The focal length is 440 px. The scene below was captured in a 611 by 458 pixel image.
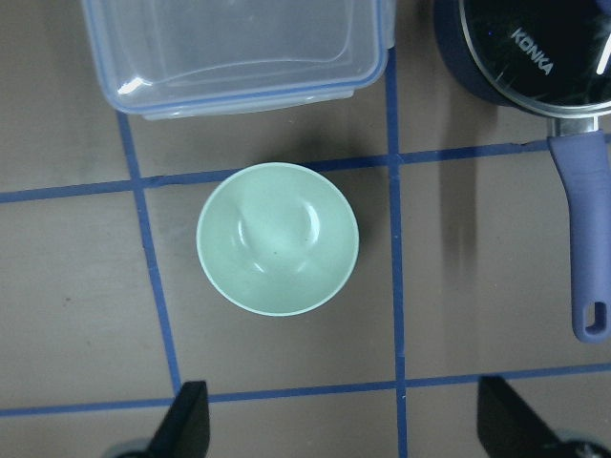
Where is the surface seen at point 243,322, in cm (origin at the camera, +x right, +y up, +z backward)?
(-6.5, -9.5, -45.3)

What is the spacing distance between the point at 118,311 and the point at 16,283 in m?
0.104

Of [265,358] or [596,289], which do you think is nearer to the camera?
[596,289]

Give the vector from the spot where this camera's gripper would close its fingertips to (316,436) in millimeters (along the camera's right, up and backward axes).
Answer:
(-2, -172, -332)

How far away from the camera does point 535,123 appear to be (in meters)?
0.392

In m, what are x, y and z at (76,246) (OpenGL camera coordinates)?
(-0.224, -0.017, -0.431)

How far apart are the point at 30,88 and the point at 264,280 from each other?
0.268 meters

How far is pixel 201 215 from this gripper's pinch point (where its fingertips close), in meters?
0.237

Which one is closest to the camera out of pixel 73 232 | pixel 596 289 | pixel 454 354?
pixel 596 289

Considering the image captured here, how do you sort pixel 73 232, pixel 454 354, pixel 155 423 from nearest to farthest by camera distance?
pixel 73 232 < pixel 454 354 < pixel 155 423

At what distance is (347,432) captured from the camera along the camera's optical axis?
0.490 meters

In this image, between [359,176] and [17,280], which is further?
[17,280]

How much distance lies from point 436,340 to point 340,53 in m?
0.299

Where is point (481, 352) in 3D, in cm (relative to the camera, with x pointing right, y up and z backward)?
(18.0, -12.8, -45.8)

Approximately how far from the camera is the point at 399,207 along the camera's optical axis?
41.6 centimetres

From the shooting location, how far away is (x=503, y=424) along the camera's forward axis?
0.415 feet

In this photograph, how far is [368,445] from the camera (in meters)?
0.494

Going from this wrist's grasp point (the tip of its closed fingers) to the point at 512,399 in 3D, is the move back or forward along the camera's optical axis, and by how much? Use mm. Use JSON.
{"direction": "back", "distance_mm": 33}

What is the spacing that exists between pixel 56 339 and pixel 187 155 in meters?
0.243

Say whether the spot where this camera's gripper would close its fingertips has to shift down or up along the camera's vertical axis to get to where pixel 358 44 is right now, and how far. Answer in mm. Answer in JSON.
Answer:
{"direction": "up", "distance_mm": 184}

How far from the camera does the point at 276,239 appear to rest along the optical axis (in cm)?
42.1

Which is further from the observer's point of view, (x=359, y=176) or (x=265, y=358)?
(x=265, y=358)

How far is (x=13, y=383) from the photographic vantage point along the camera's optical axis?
0.477 m

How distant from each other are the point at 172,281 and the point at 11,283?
0.162 m

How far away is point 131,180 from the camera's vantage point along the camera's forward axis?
0.412m

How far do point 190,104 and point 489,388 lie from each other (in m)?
0.266

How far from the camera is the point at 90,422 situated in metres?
0.491
